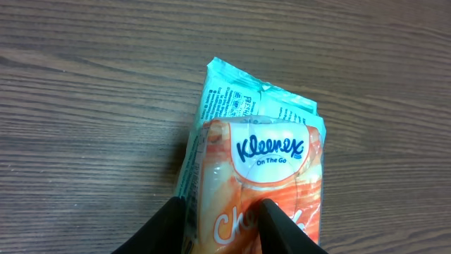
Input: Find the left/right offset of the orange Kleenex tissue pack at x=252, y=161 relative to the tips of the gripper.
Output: Should be 11mm to the right.
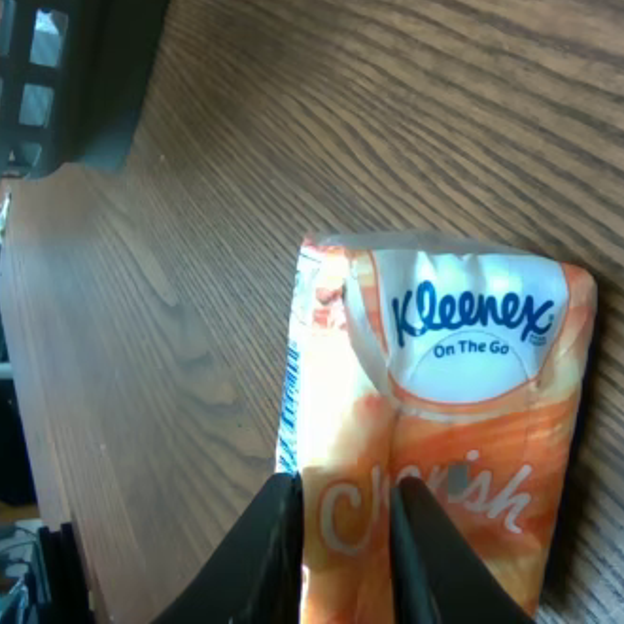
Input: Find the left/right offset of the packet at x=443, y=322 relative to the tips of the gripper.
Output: Should be 15mm to the right.
